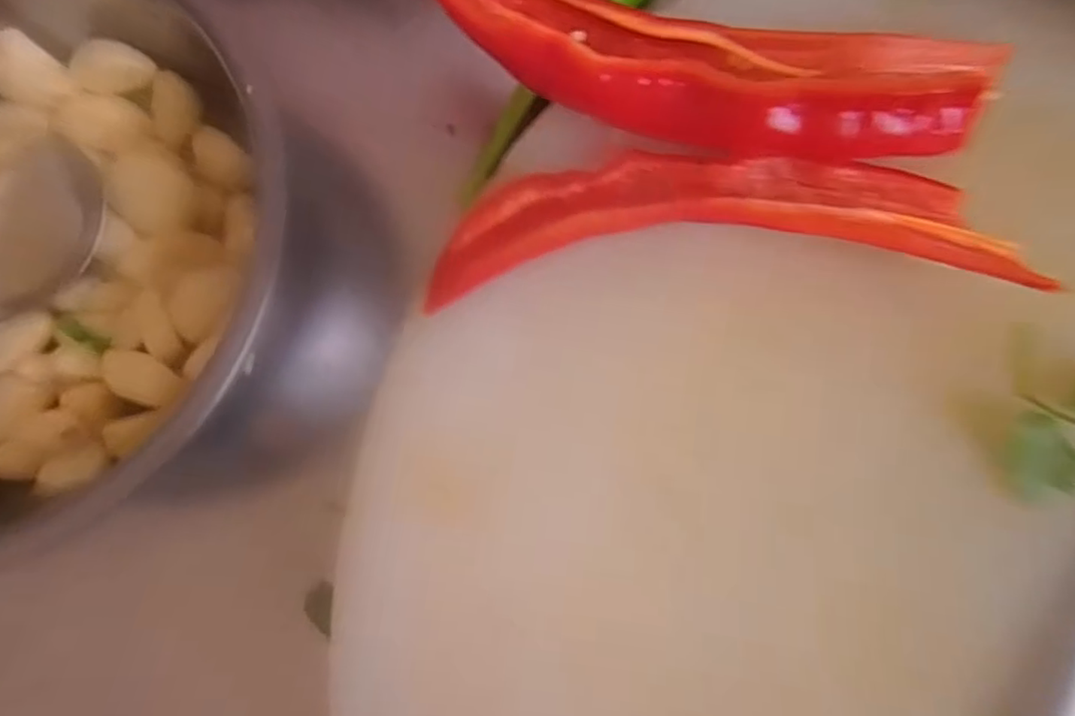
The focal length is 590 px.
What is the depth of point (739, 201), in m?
0.160
